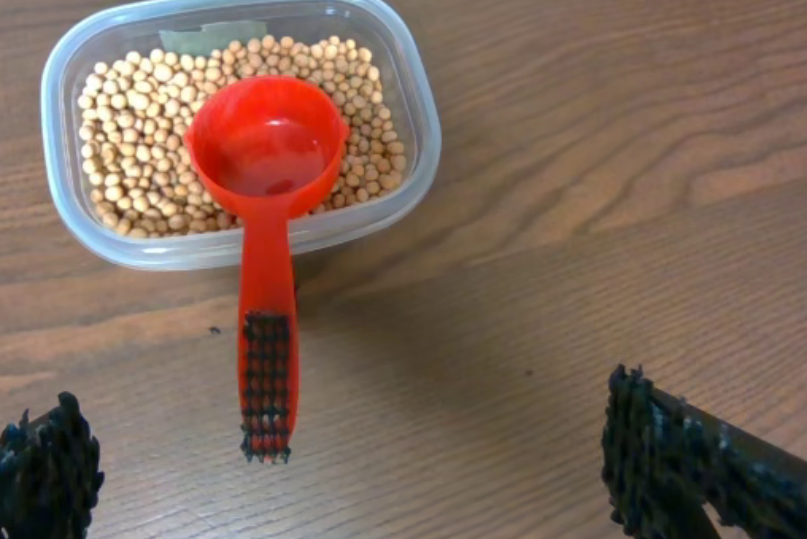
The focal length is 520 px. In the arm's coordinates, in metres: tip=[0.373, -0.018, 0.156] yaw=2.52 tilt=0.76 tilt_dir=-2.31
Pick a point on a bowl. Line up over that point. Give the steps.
Bowl: pixel (305, 11)
Spot straight below the gripper: (300, 435)
Error right in the picture ~ -0.005 m
Error up in the picture ~ 0.184 m
Picture right, in the arm's axes = (cos(yaw), sin(yaw)) = (cos(2.52), sin(2.52)) = (-0.813, 0.582)
Picture up, in the arm's axes = (-sin(yaw), cos(yaw)) = (-0.582, -0.813)
Move = error right * picture right + error up * picture up = -0.005 * (-0.813, 0.582) + 0.184 * (-0.582, -0.813) = (-0.103, -0.153) m
New position = tip + move = (0.373, -0.018) + (-0.103, -0.153) = (0.270, -0.171) m
Distance to move = sqrt((-0.103)**2 + (-0.153)**2) = 0.184 m
Lined up to begin with (within 0.02 m)? 0.184 >= 0.02, so no
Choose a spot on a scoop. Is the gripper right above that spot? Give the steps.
Scoop: pixel (267, 131)
Spot straight below the gripper: (300, 435)
Error right in the picture ~ -0.020 m
Error up in the picture ~ 0.133 m
Picture right, in the arm's axes = (cos(yaw), sin(yaw)) = (cos(2.52), sin(2.52)) = (-0.813, 0.582)
Picture up, in the arm's axes = (-sin(yaw), cos(yaw)) = (-0.582, -0.813)
Move = error right * picture right + error up * picture up = -0.020 * (-0.813, 0.582) + 0.133 * (-0.582, -0.813) = (-0.061, -0.120) m
New position = tip + move = (0.373, -0.018) + (-0.061, -0.120) = (0.312, -0.138) m
Distance to move = sqrt((-0.061)**2 + (-0.120)**2) = 0.135 m
Lined up (within 0.02 m)? 0.135 >= 0.02, so no
